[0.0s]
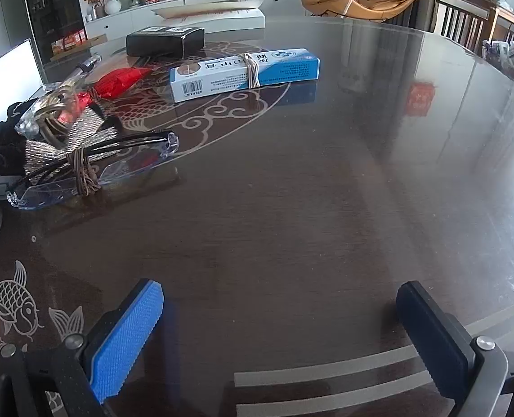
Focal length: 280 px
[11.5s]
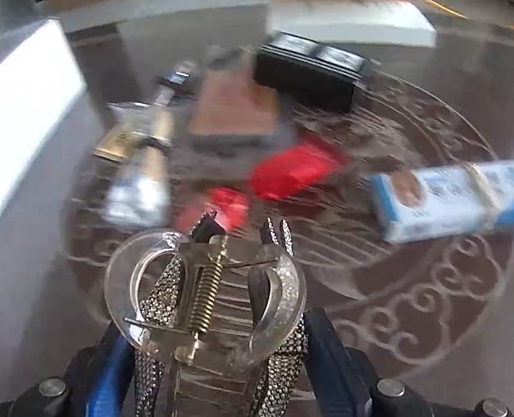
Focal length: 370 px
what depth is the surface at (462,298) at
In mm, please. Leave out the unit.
193
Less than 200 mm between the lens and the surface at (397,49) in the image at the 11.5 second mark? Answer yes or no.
No
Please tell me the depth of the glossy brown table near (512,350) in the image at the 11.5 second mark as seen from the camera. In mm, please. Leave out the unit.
167
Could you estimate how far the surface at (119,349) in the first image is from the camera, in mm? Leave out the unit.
73
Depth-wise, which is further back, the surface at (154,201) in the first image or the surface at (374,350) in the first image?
surface at (154,201) in the first image
